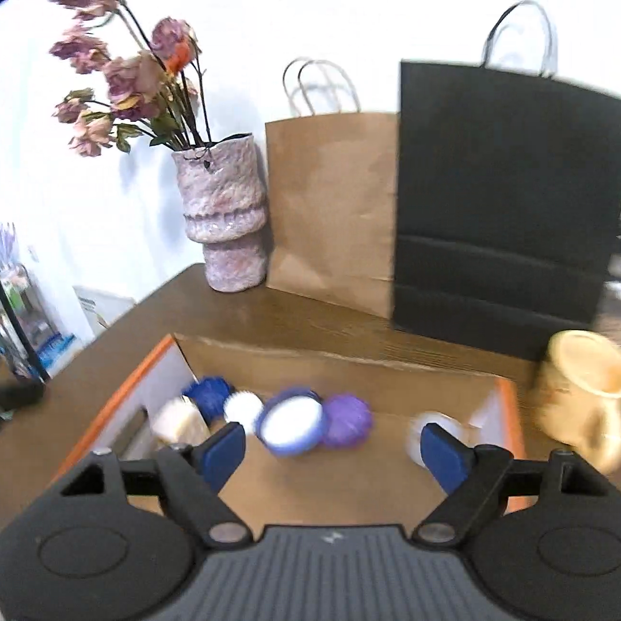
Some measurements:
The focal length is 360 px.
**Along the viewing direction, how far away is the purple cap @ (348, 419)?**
30.6 cm.

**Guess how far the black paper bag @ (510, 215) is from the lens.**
31.4 cm.

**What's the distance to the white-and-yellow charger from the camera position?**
29.0 cm.

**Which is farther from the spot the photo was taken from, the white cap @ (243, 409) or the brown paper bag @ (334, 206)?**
The brown paper bag.

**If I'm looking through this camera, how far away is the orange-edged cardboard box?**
27.6 cm.

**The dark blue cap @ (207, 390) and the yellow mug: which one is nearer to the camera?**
The yellow mug.

